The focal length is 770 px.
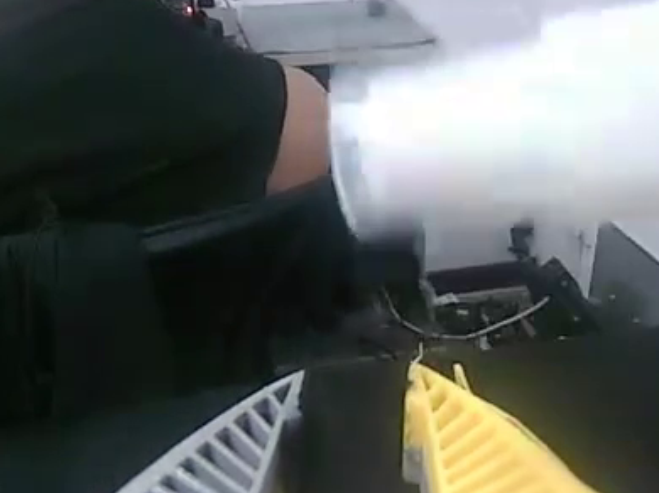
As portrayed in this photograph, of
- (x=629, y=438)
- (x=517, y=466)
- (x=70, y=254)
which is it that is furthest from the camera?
(x=70, y=254)

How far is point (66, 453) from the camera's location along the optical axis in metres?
0.504

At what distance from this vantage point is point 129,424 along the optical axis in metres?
0.523

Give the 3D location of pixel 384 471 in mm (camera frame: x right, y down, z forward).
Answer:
(33, 134, 457)

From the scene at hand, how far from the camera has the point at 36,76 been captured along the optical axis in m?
0.567

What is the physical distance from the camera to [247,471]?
114 millimetres

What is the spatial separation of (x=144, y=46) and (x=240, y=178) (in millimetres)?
126

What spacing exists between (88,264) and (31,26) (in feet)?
0.569

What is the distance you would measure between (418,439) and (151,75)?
537mm

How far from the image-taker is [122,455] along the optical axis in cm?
49.7

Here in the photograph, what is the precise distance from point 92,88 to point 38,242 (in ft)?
0.394

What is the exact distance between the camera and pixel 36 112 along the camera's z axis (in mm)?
569

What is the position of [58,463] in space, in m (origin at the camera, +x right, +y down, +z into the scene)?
(-0.167, 0.135, 0.496)

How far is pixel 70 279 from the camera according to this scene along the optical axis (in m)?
0.558

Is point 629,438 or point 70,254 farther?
point 70,254

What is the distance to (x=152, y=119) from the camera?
0.603 meters

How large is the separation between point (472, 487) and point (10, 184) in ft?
1.739

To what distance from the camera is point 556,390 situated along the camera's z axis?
1.651 ft

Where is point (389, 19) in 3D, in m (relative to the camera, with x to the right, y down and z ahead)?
(0.138, -0.522, 1.761)

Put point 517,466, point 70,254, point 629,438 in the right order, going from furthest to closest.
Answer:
point 70,254, point 629,438, point 517,466

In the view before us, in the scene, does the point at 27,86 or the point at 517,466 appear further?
the point at 27,86

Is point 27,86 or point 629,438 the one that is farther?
point 27,86
